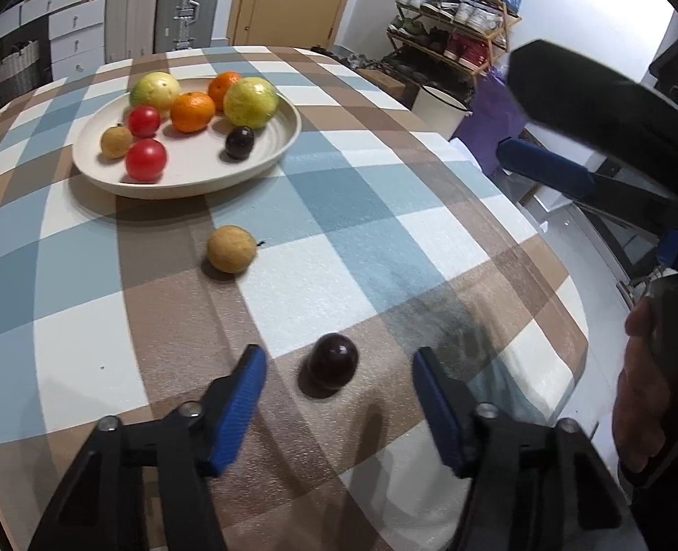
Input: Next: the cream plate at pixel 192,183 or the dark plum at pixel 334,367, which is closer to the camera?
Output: the dark plum
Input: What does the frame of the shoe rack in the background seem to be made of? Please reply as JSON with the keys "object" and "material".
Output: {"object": "shoe rack frame", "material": "wood"}
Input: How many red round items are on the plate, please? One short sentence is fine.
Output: There are two red round items on the plate.
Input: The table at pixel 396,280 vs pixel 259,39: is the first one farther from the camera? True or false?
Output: false
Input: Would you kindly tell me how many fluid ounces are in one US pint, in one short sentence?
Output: One US pint is 16 US fluid ounces.
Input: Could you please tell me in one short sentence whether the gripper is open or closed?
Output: The gripper is open.
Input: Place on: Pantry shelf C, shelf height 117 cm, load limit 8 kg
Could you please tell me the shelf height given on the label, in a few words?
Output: 117 cm
